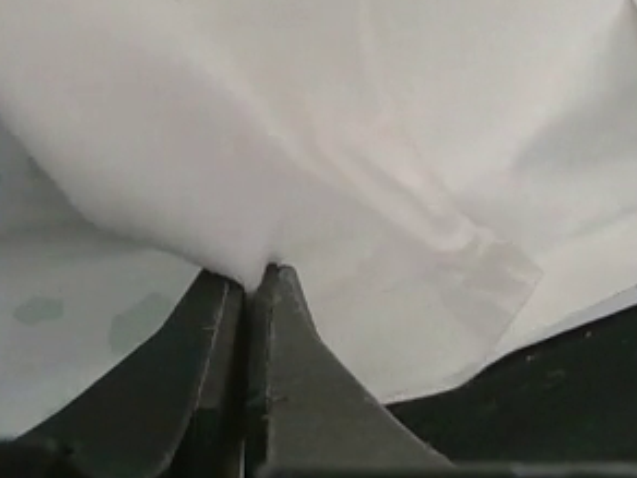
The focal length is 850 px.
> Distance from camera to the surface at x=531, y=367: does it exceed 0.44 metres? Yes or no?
no
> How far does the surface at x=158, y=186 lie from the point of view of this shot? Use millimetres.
180 millimetres
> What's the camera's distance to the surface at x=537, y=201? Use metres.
0.257 metres
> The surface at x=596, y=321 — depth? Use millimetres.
303 millimetres
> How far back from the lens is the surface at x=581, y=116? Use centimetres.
25.6 centimetres
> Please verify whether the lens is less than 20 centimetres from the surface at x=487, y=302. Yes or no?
no
